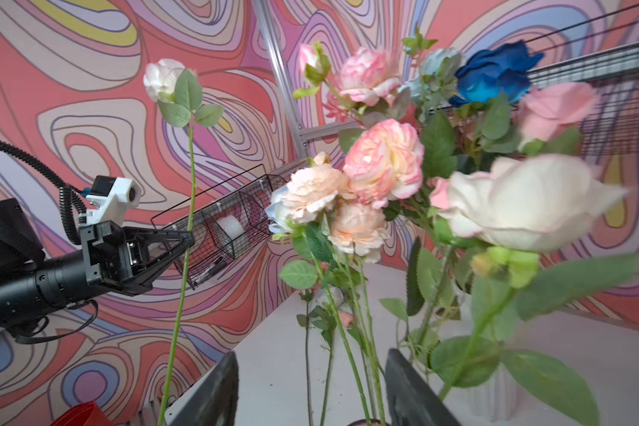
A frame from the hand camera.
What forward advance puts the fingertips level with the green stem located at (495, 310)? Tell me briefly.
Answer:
Around 6.6 cm to go.
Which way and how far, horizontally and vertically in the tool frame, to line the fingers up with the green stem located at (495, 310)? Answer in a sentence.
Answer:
It's 13.3 cm to the right and 4.3 cm down.
